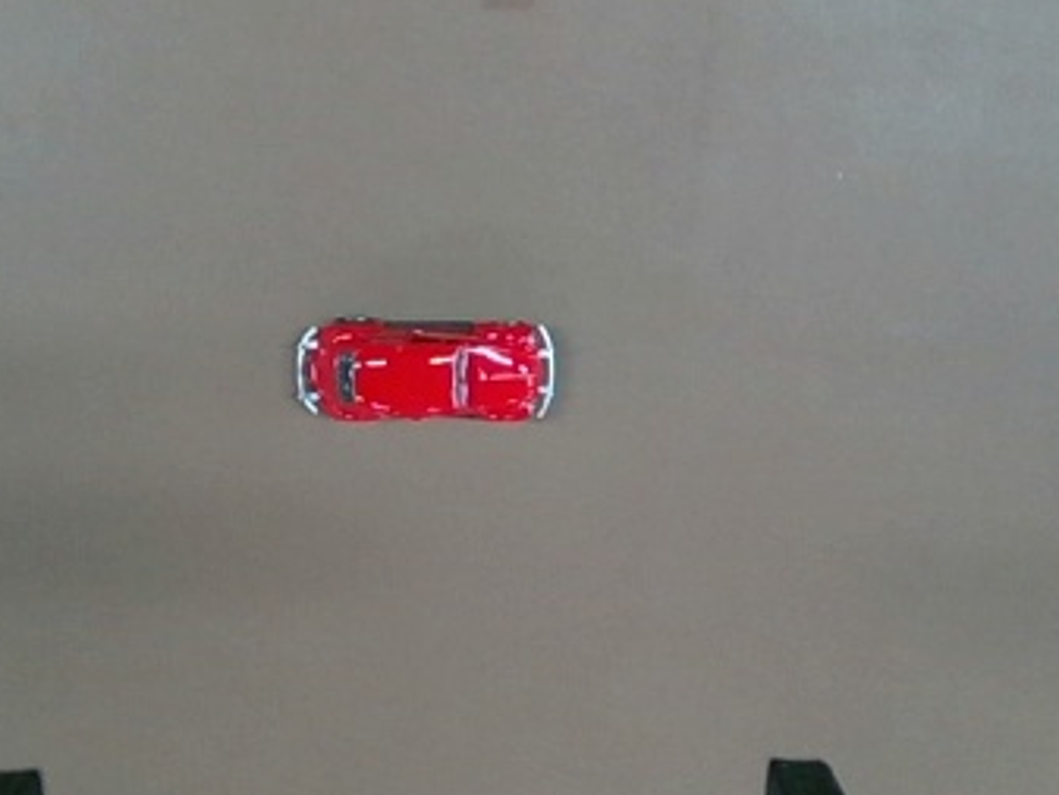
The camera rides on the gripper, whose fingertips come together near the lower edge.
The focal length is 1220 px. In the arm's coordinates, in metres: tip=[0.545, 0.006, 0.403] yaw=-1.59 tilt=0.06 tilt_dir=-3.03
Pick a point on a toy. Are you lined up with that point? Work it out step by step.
Toy: at (425, 369)
Spot straight below the gripper: (461, 343)
Error right in the image ≈ -0.017 m
Error up in the image ≈ -0.010 m
Image right, in the arm's axes = (cos(yaw), sin(yaw)) = (cos(-1.59), sin(-1.59)) = (-0.019, -1.000)
Image up, in the arm's axes = (-sin(yaw), cos(yaw)) = (1.000, -0.019)
Move = error right × image right + error up × image up = -0.017 × (-0.019, -1.000) + (-0.010) × (1.000, -0.019) = (-0.010, 0.017) m
Goal = tip + move = (0.545, 0.006) + (-0.010, 0.017) = (0.535, 0.023) m
Distance to move = √((-0.010)² + 0.017²) = 0.01972 m
Lined up (within 0.02 m)? 0.01972 < 0.02, so yes
